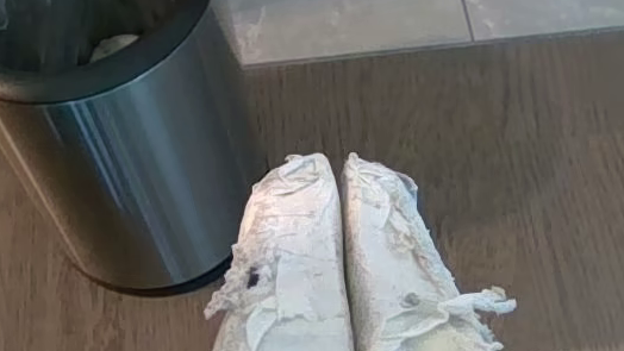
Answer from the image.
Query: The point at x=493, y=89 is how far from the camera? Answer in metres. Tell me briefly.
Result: The depth is 0.895 meters.
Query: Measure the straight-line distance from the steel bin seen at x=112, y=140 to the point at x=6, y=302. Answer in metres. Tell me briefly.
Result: My estimate is 0.324 meters.
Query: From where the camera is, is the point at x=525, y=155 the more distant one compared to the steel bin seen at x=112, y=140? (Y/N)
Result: Y
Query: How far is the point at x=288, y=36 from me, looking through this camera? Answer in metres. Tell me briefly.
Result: The depth is 0.934 meters.
